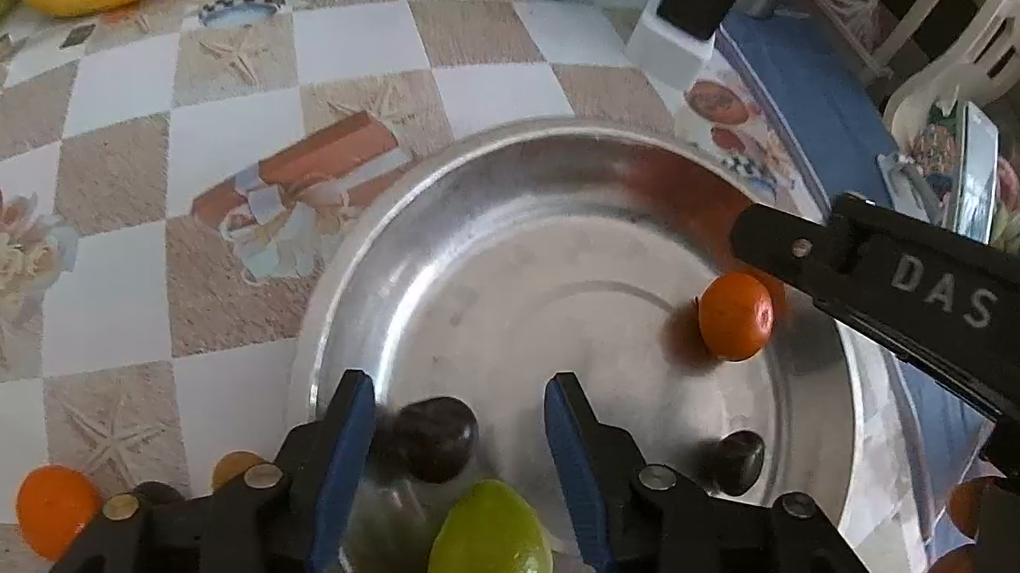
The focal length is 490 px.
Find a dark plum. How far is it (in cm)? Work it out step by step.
Position in the image: (435, 439)
Edges: (400, 456), (476, 418)
Span in pixels = sqrt((476 - 400)^2 + (456 - 418)^2) = 85 px
True span: about 2.7 cm
Depth = focal length * true span / span in pixels = 490 * 2.7 / 85 = 15.6 cm
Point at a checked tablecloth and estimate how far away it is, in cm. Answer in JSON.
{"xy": [222, 139], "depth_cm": 20.5}
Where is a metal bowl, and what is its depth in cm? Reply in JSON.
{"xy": [607, 147], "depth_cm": 19.9}
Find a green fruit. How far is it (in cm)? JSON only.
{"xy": [491, 561], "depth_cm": 12.0}
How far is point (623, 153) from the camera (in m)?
0.201
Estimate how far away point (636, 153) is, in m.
0.201
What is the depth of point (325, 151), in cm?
21.0
